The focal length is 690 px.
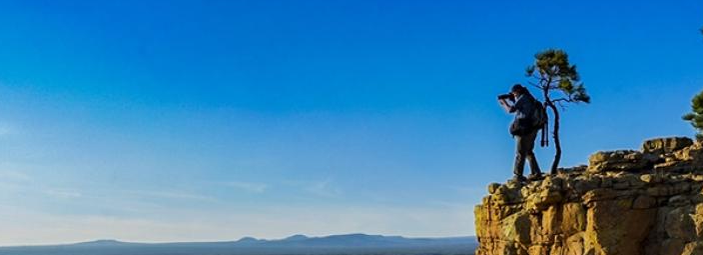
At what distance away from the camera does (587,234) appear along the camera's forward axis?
14165 mm

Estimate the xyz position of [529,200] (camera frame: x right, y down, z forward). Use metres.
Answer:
(3.75, 1.56, 14.93)

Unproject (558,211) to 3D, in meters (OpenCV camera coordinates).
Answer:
(4.24, 1.75, 14.56)

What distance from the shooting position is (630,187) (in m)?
14.1

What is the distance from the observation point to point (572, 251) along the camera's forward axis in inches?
566

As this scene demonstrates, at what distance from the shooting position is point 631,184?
14.1 metres

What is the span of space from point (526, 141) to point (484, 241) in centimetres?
261

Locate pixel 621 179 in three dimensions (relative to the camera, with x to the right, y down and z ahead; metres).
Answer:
(5.35, 1.06, 14.23)

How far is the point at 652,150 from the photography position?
51.0 feet

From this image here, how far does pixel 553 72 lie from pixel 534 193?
5233 millimetres

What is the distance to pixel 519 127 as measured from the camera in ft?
54.9

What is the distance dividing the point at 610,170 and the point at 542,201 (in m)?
1.74

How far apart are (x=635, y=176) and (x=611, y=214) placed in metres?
0.93

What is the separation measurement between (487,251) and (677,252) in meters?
4.18

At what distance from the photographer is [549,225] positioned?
14.7m

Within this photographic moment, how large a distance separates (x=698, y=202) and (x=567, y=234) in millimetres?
2432

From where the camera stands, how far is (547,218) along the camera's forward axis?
48.2ft

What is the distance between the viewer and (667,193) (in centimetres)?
1395
